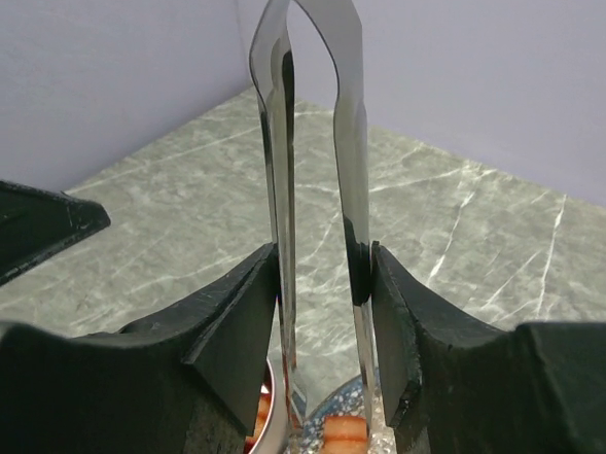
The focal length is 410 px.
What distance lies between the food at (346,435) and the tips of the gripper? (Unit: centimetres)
19.5
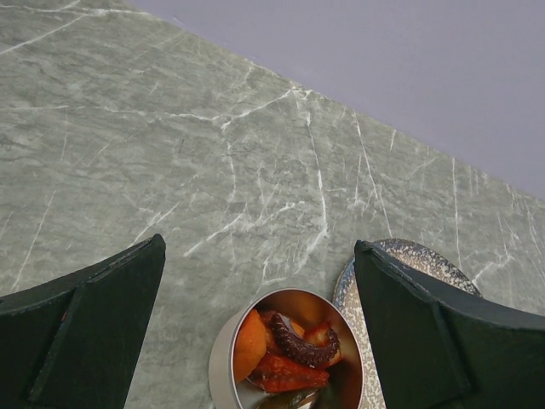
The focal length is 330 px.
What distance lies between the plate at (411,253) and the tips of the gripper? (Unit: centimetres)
35.1
